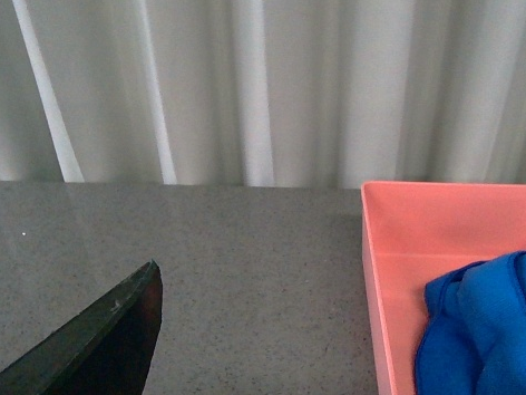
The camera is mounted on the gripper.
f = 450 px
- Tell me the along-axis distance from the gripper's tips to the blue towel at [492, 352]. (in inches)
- About 7.1 in.
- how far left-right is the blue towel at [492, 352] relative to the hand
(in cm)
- 15.7 cm right.
